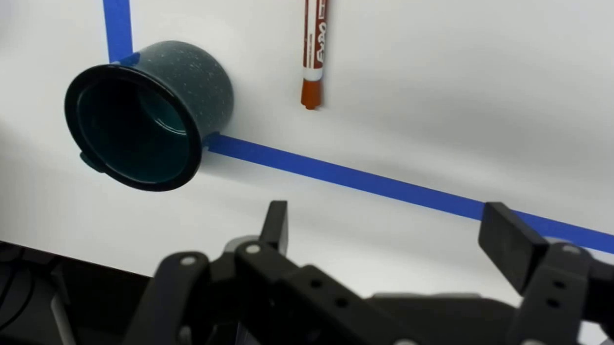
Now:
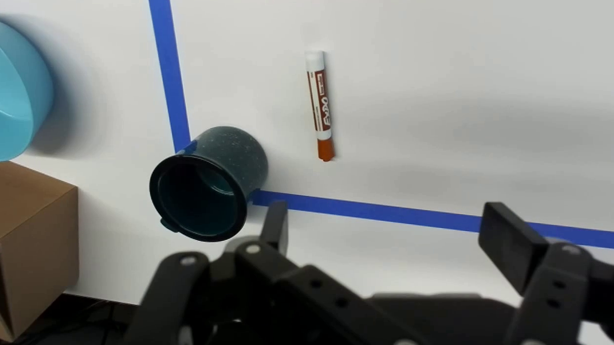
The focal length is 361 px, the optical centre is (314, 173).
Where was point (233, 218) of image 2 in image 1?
[182, 165]
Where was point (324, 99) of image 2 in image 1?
[322, 25]
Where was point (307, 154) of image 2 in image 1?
[287, 95]
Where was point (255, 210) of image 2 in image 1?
[210, 158]
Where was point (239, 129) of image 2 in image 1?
[201, 49]
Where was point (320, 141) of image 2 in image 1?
[306, 82]
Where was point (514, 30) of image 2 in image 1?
out of view
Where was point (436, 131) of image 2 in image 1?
[450, 93]
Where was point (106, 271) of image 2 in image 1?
[10, 207]
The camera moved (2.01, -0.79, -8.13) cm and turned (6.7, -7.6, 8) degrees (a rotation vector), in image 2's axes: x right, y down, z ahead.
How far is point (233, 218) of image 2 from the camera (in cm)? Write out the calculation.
Match in image 1: (182, 165)
Lens distortion: small
With the camera's turn undone = (182, 165) rotated by (-6.7, 7.6, -8) degrees = (236, 221)
Shift in x = 236 − 233 = 3 px, too small to triangulate
Depth ≈ 38.4 cm
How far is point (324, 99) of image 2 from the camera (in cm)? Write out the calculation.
Match in image 1: (322, 25)
Lens distortion: small
With the camera's turn undone = (322, 25) rotated by (-6.7, 7.6, -8) degrees = (352, 68)
Shift in y = 68 − 99 = -31 px
Pixels from centre = 68 − 173 = -105 px
Depth = (focal length × move down − pixels from centre × move ahead) ÷ shift = (361 × (-0.79) − (-105) × (-8.13)) ÷ (-31) = (-285.19 − 853.65) ÷ (-31) = -1138.84 ÷ (-31) = 36.7 cm
